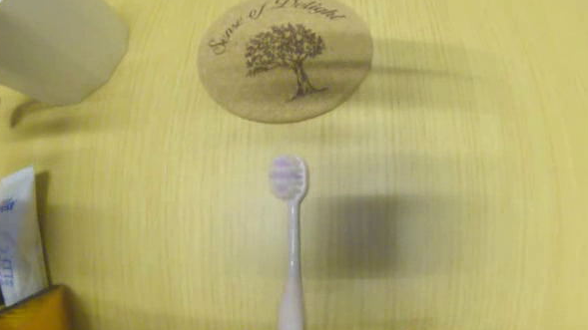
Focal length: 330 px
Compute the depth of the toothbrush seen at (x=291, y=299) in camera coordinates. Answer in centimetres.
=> 13.8 centimetres
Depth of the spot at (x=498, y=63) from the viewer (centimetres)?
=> 15.4 centimetres
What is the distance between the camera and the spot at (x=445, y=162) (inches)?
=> 5.7 inches
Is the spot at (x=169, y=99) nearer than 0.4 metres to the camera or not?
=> yes
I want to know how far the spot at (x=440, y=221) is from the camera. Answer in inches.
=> 5.5 inches
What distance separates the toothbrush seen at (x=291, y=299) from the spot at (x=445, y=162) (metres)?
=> 0.106 metres
